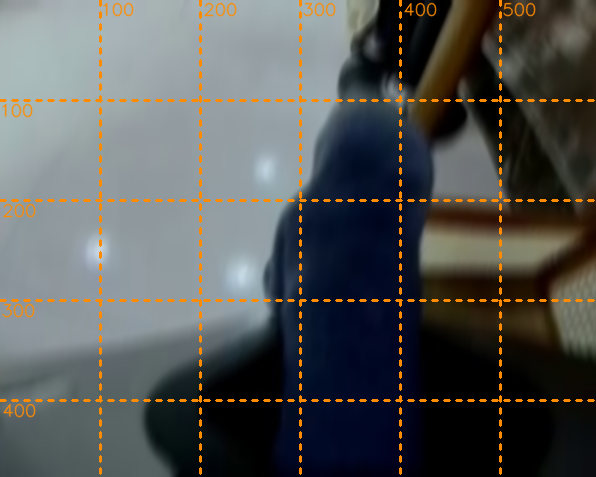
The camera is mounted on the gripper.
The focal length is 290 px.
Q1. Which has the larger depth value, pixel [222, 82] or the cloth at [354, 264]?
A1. Pixel [222, 82].

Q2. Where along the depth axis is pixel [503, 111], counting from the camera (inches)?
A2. 17.3 inches.

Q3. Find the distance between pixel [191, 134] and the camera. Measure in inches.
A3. 18.4 inches.

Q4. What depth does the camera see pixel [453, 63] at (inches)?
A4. 4.1 inches.

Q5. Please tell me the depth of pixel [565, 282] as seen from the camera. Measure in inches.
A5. 10.7 inches.

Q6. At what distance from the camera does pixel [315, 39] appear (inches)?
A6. 24.9 inches.

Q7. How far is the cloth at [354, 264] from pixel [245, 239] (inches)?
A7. 12.8 inches.

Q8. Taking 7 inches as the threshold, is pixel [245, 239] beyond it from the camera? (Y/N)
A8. Y.

